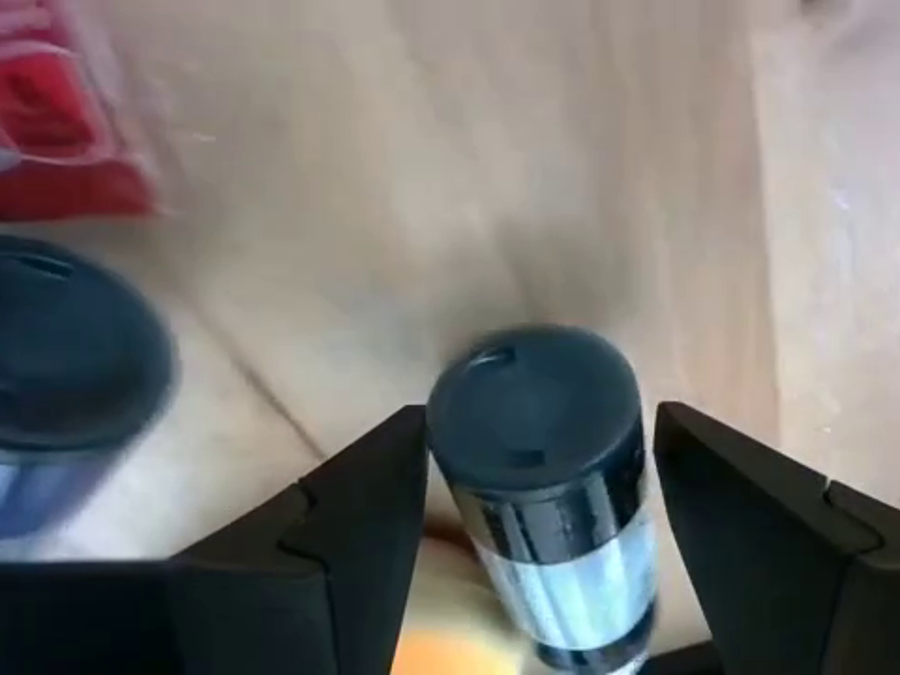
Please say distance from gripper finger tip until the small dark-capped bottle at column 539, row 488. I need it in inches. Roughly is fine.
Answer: 1 inch
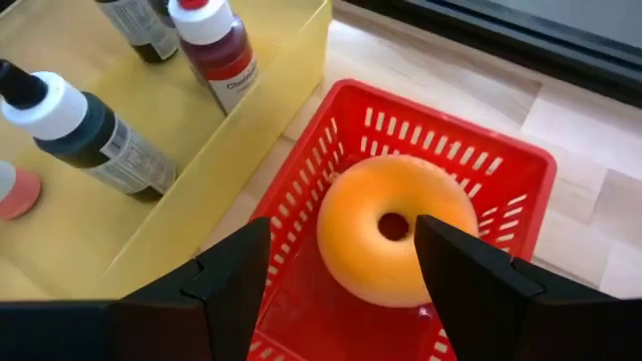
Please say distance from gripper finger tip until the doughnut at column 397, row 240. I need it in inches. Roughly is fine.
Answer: 3 inches
